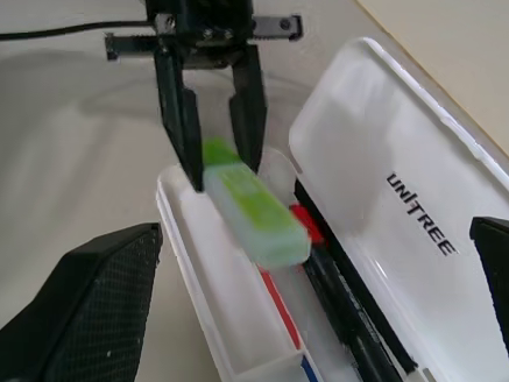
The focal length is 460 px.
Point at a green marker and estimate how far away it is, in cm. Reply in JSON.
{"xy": [271, 235], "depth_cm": 19.0}
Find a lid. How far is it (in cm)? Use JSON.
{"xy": [396, 176], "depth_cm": 24.2}
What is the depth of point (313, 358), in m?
0.228
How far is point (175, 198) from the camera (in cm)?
28.1
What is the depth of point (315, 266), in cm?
24.7
